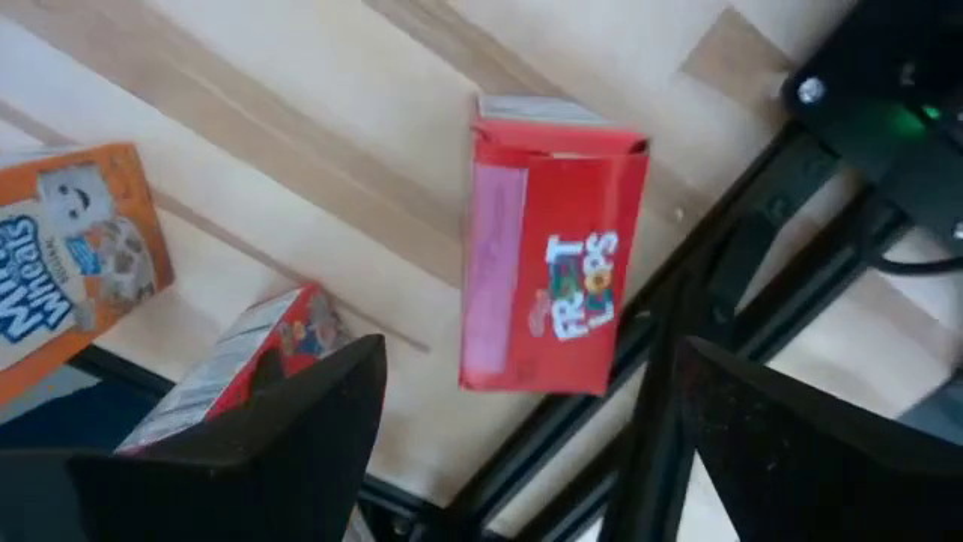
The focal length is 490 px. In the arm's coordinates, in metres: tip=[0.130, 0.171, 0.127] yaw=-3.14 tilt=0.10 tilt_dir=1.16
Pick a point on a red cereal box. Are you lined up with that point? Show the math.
Red cereal box: pixel (555, 247)
Going straight down, the gripper lands at: (528, 314)
Error right in the image ≈ 0.006 m
Error up in the image ≈ 0.018 m
Image right, in the arm's axes = (cos(yaw), sin(yaw)) = (cos(-3.14), sin(-3.14)) = (-1.000, -0.002)
Image up, in the arm's axes = (-sin(yaw), cos(yaw)) = (0.002, -1.000)
Move = error right × image right + error up × image up = 0.006 × (-1.000, -0.002) + 0.018 × (0.002, -1.000) = (-0.006, -0.018) m
Goal = tip + move = (0.130, 0.171) + (-0.006, -0.018) = (0.124, 0.153) m
Length of the move = √((-0.006)² + (-0.018)²) = 0.019 m
Lined up (within 0.02 m)? 0.019 < 0.02, so yes
